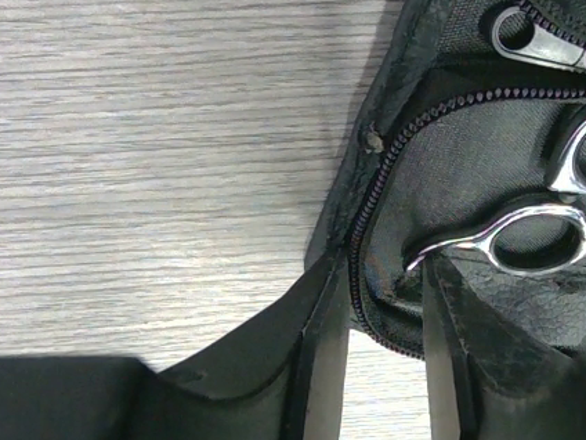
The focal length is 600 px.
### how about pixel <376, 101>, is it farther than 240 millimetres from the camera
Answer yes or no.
No

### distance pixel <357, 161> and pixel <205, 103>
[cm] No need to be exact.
It comes to 3 centimetres.

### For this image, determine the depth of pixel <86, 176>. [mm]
Depth: 140 millimetres.

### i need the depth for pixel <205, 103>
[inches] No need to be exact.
It's roughly 5 inches from the lens.

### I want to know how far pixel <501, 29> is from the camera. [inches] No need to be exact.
Roughly 4 inches from the viewpoint.

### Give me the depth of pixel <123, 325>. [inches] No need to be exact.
7 inches or so.

